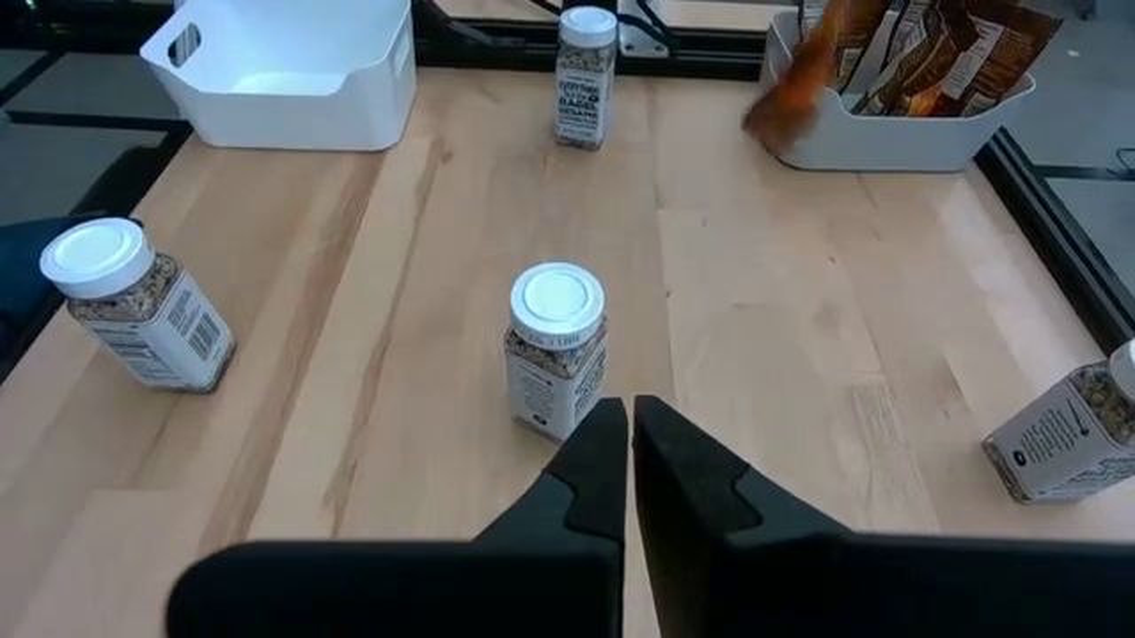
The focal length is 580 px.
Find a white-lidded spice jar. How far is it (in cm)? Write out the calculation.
Position in the image: (139, 303)
Edges: (65, 232), (219, 379)
Size in pixels = sqrt((219 - 65)^2 + (379 - 232)^2) = 213 px
Real size ≈ 11.0 cm
Distance = focal length * real size / size in pixels = 580 * 11.0 / 213 = 30.0 cm
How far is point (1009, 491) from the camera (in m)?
0.326
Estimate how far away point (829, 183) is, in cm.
49.8
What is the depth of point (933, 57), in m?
0.459
